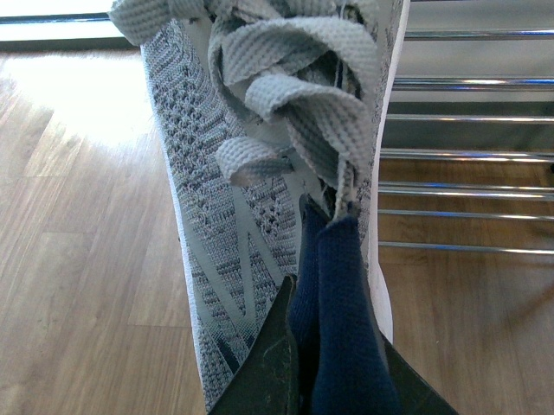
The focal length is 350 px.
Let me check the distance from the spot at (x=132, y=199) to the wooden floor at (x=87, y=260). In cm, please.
It's about 12.8 centimeters.
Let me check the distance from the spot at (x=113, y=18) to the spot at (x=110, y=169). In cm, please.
It's about 64.5 centimeters.
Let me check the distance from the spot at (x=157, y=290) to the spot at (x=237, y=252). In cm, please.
It's about 46.6 centimeters.
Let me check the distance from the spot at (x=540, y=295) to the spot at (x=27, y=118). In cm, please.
It's about 103.5 centimeters.
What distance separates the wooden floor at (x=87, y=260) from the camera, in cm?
56.7 centimeters, roughly.
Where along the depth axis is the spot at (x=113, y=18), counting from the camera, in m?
Around 0.084 meters.
